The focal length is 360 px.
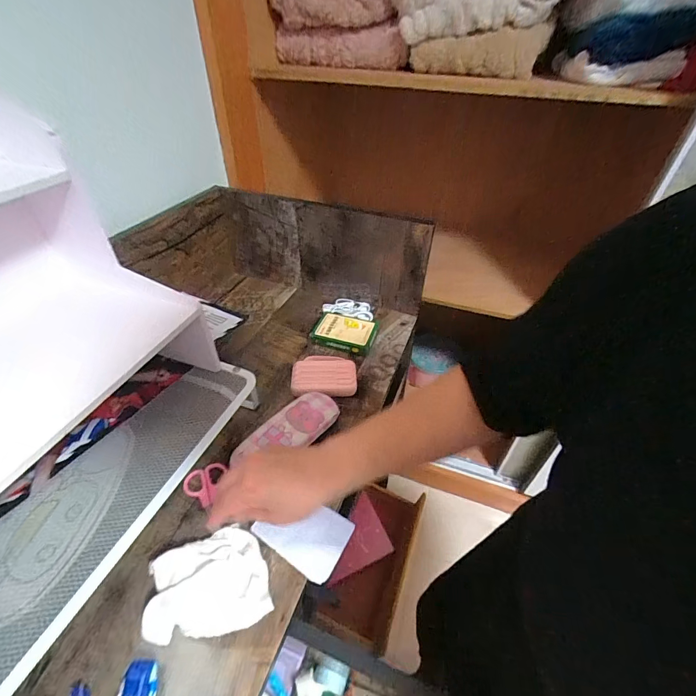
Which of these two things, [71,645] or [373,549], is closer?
[71,645]

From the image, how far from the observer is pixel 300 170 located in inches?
41.00

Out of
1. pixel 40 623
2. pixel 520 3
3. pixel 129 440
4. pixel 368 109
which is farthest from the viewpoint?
pixel 368 109

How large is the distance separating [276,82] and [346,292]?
1.608ft

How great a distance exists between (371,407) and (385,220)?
1.029 feet

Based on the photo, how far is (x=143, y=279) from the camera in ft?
1.416

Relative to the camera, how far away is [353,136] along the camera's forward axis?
2.958ft

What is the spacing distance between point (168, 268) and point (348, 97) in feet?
1.609

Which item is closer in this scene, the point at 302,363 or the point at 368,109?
the point at 302,363

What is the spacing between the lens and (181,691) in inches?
12.25

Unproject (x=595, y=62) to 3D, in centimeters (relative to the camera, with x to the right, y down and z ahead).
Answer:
(38.7, -44.7, 56.4)

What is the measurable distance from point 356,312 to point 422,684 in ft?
1.773

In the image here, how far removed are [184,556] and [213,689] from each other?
113 millimetres

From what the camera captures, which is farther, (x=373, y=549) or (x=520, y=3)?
(x=373, y=549)

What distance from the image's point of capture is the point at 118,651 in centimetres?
33.0

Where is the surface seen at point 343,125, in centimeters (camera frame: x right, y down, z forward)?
(-1.2, -53.5, 86.6)

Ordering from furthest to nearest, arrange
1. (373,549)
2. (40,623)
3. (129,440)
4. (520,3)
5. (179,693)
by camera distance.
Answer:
(373,549)
(520,3)
(129,440)
(40,623)
(179,693)

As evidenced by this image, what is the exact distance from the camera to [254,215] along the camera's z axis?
72.1cm

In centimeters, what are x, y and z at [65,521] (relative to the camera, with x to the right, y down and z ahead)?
(-32.3, 19.9, 41.2)

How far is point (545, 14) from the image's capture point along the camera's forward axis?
0.568 metres

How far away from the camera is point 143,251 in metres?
0.596

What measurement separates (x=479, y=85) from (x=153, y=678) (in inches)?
34.97

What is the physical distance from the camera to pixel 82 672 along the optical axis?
319mm
